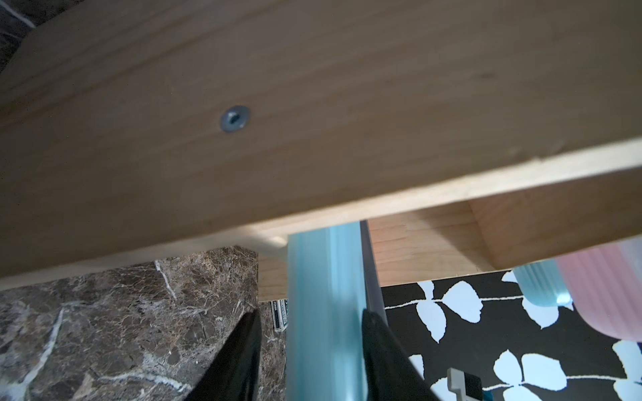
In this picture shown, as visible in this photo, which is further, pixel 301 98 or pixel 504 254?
pixel 504 254

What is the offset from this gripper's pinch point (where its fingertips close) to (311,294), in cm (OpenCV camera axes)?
(-0.2, -1.7, -1.5)

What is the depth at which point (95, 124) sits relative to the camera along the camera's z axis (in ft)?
0.33

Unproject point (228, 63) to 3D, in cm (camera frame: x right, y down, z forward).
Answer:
(-3.4, -4.8, 8.8)

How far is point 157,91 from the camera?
9.5cm

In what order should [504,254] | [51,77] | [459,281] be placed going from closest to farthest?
1. [51,77]
2. [504,254]
3. [459,281]

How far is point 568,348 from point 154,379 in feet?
2.99

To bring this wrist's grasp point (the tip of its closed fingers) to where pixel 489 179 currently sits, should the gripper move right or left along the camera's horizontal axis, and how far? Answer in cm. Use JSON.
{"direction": "right", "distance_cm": 3.7}

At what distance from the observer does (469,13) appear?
0.06 metres

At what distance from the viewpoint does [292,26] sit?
8.5cm

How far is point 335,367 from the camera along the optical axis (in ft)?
0.24

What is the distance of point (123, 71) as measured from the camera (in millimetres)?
113

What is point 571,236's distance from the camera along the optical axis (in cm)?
20.3

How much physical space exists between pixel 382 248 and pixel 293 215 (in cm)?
38.9

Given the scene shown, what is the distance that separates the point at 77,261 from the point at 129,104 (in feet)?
0.21

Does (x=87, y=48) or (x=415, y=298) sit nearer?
(x=87, y=48)

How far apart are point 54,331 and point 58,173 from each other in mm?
154

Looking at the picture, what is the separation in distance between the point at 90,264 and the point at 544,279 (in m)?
0.41

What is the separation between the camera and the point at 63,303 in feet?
0.57

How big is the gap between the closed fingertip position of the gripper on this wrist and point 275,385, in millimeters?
458

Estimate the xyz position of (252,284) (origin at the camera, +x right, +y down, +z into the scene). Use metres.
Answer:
(-0.121, 0.162, 0.433)

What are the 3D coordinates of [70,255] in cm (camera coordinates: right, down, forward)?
(-8.0, 1.9, 7.4)

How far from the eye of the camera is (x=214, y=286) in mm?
337

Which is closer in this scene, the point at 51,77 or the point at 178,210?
the point at 178,210

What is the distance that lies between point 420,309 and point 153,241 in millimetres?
815

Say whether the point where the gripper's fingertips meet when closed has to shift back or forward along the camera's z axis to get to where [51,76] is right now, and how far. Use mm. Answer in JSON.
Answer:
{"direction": "forward", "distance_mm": 44}

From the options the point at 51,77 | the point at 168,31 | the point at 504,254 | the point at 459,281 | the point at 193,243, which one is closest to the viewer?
the point at 193,243
